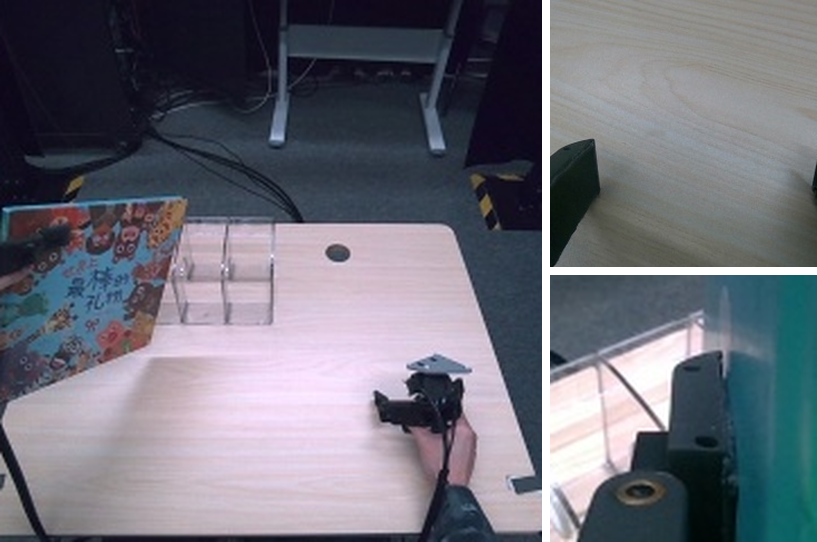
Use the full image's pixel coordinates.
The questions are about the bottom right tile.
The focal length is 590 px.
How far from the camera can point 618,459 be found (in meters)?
0.497

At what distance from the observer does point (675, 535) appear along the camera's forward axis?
68 mm

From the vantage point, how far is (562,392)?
414 mm

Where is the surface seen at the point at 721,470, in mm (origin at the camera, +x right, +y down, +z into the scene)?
(5, 9, 83)

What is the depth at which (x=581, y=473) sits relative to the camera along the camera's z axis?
49.3cm

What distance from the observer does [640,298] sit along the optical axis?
172.3 cm

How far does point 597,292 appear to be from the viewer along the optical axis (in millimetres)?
1736

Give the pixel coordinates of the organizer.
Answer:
[575, 424]

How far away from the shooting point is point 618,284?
176.5cm

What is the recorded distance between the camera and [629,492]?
3.00 inches
